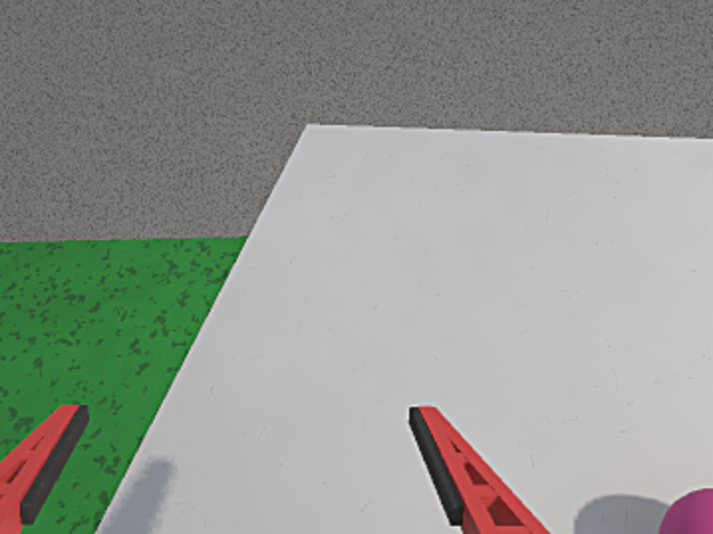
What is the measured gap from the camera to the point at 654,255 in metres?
0.359

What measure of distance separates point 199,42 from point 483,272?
2.542 m

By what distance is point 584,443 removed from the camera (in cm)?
29.1

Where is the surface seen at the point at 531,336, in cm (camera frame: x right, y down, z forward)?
(8.3, 3.2, 33.0)

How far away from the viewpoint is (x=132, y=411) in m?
0.321

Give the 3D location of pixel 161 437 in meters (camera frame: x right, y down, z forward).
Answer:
(-0.096, 0.082, 0.308)

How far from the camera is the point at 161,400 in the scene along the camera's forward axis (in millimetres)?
324

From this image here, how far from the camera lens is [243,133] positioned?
6.749 ft

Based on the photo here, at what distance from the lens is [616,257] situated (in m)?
0.360

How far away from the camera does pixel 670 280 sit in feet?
1.136

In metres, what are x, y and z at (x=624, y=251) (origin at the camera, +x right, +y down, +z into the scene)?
(0.141, -0.011, 0.363)

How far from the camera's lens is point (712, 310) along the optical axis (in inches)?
13.06

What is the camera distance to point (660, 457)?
285 millimetres
